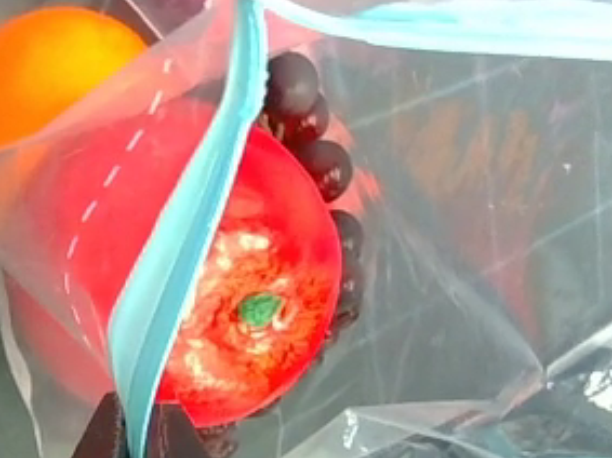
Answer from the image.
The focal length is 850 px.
What is the Euclidean distance between the point at <100, 24> and the point at <167, 398>, in m? Roughly is fine.

~0.13 meters.

Which has the larger depth value, the point at <100, 24> or the point at <325, 271>?

The point at <100, 24>.

Identify the one closer to the camera: the point at <44, 83> or the point at <167, 398>.

The point at <167, 398>.

Is it the point at <50, 85> or the point at <254, 292> that's farther from the camera?

The point at <50, 85>.

distance camera the point at <16, 57>
Give it in m. Roughly is fine.

~0.24 meters.

distance the point at <44, 83> and the point at <325, 271>
Give it in m. Roughly is fine.

~0.10 meters.

